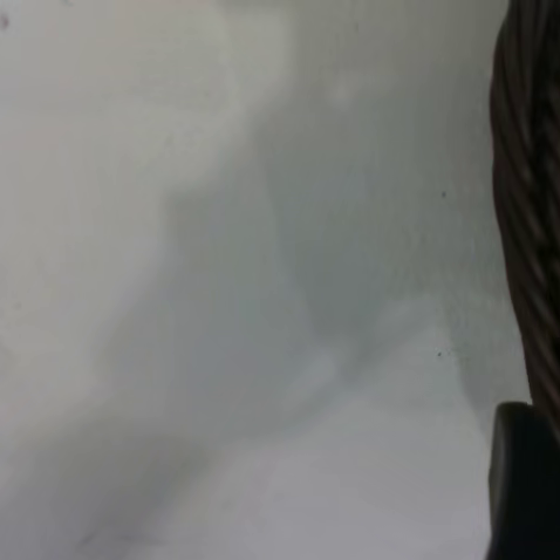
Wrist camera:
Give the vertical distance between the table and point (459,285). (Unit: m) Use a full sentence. Measured up from the table, point (459,285) is at 0.000 metres.
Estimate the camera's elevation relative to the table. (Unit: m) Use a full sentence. The lens's height over the table is 0.258 metres.
